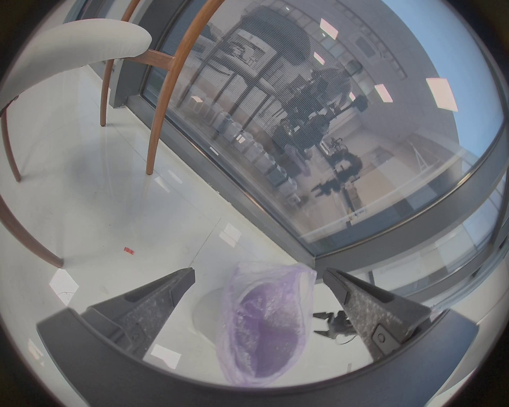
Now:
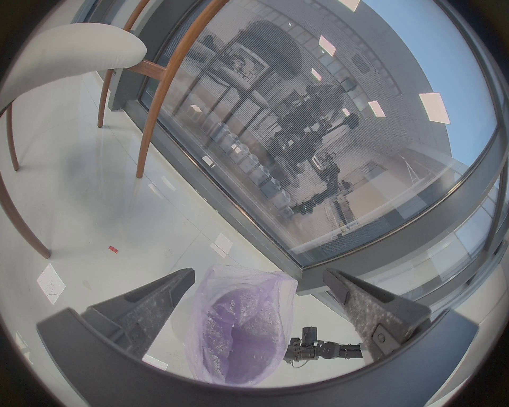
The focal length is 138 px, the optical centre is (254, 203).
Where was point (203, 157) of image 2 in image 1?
[210, 148]
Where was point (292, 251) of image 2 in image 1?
[302, 239]
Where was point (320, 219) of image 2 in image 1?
[328, 206]
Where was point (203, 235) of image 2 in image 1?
[213, 228]
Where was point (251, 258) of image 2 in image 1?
[260, 248]
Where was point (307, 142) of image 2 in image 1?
[314, 127]
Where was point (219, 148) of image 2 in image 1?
[223, 138]
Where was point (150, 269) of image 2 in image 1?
[163, 265]
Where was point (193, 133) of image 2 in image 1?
[196, 125]
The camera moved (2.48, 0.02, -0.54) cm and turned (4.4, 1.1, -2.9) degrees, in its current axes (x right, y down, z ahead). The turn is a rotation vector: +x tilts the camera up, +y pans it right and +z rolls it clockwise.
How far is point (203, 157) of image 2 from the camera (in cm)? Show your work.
Same point in image 1: (210, 148)
Lens distortion: small
With the camera's turn undone = (210, 148) rotated by (-4.4, -1.1, 2.9) degrees = (211, 157)
Disparity in x = 211 - 203 = 8 px, too small to triangulate
Depth by eye ≈ 61.1 cm
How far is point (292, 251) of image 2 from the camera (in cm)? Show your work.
Same point in image 1: (302, 239)
Lens distortion: small
With the camera's turn undone = (302, 239) rotated by (-4.4, -1.1, 2.9) degrees = (298, 253)
Disparity in x = 298 - 292 = 6 px, too small to triangulate
Depth by eye ≈ 77.2 cm
